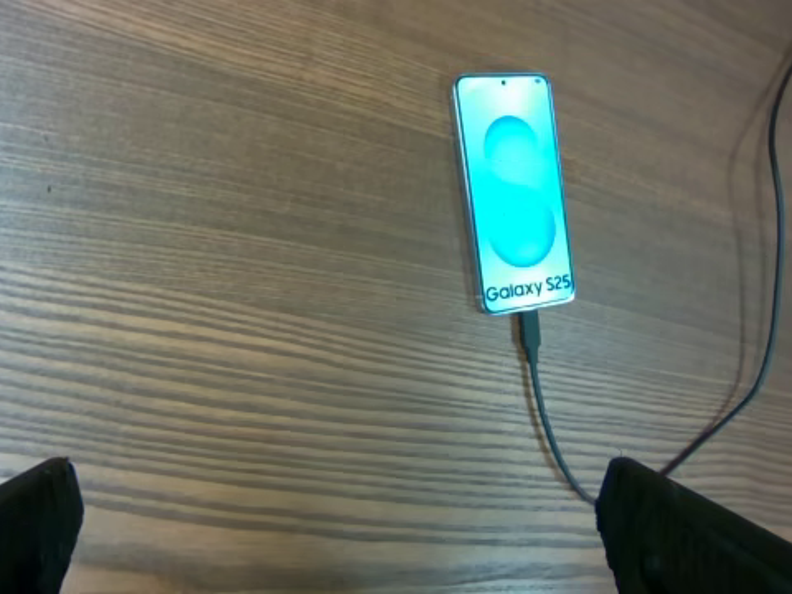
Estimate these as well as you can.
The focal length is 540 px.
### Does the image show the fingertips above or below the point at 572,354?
below

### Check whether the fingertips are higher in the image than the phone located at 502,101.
no

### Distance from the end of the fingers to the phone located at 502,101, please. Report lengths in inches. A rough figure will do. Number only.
12

